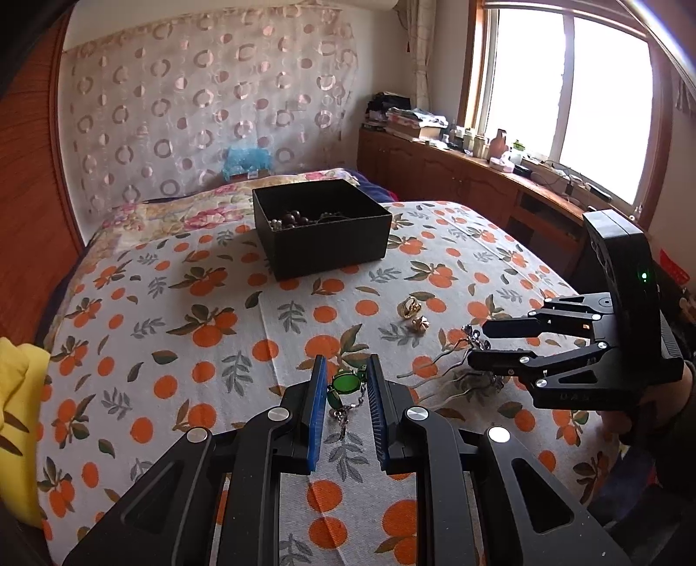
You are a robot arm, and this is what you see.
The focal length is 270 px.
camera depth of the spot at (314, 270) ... 0.271 m
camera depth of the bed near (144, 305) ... 0.216 m
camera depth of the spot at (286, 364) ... 0.191 m
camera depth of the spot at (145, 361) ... 0.172 m
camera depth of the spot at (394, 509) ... 0.118 m
